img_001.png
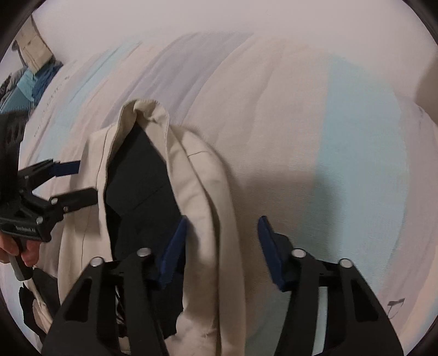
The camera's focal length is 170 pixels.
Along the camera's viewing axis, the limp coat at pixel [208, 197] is 12.6 cm out.
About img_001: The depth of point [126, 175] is 15.2 cm.
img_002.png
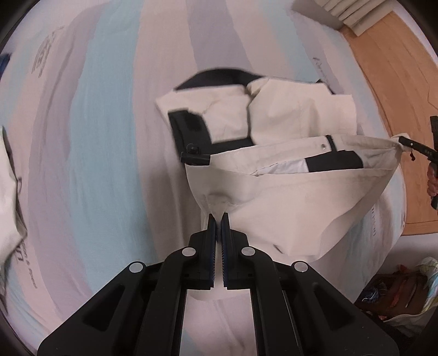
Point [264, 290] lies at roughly 5.7 cm from the camera.
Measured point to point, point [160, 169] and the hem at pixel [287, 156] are 21.2 cm apart.
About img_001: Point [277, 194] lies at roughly 16.1 cm from the camera.
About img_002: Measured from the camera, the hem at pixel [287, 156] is 19.6 cm away.
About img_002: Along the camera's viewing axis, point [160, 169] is 29.3 cm out.
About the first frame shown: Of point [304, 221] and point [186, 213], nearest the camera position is point [186, 213].
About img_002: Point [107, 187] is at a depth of 26.7 cm.
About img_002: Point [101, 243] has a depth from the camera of 24.2 cm.
